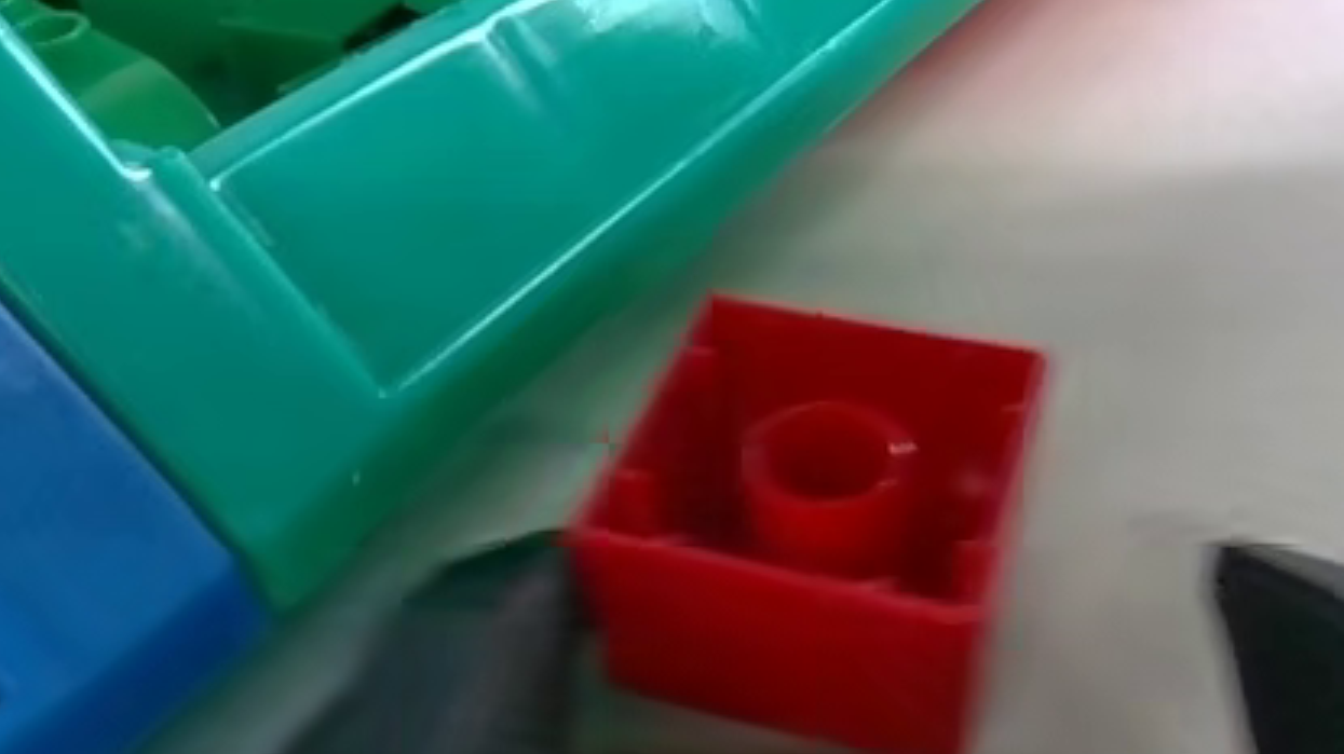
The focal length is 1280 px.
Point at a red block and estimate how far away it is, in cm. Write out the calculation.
Position in the image: (791, 535)
Endpoints: (750, 720), (835, 318)
Size in the image = √((835 - 750)² + (720 - 318)²) = 411 px
Physical size ≈ 3.5 cm
Distance from the camera = focal length × physical size / size in the image = 1280 × 3.5 / 411 = 10.9 cm
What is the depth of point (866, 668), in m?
0.10
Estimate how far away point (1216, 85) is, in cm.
19.5
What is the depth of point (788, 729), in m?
0.11
